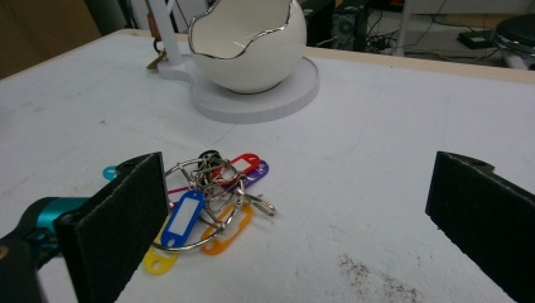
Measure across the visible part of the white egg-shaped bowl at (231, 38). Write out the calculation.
Real span: about 12.8 cm
Edges: (189, 46), (304, 46)
Apparent span = 304 - 189 = 115 px
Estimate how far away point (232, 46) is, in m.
0.356
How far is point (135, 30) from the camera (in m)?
0.645
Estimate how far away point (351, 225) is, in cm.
19.8
